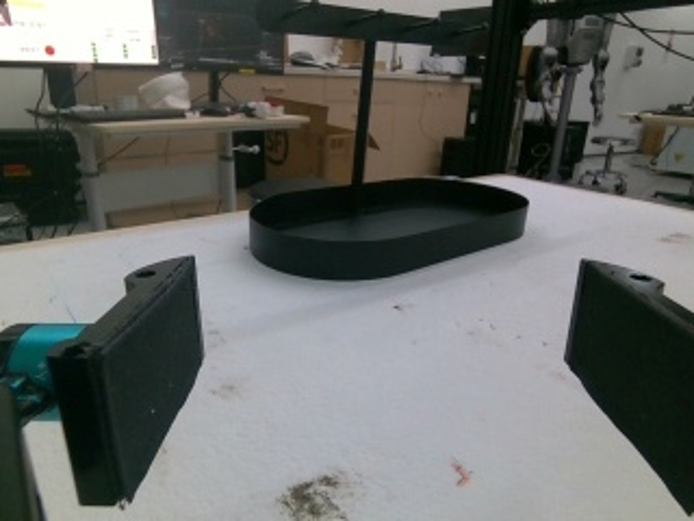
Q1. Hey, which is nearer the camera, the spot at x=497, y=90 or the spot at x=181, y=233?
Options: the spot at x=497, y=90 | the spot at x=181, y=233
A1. the spot at x=181, y=233

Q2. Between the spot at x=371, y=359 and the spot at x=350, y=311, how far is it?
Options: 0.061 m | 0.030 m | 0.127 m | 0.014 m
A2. 0.061 m

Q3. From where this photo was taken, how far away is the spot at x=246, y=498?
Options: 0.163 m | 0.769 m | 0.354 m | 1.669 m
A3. 0.163 m

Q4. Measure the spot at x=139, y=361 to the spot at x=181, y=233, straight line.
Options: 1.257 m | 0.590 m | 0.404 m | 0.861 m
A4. 0.404 m

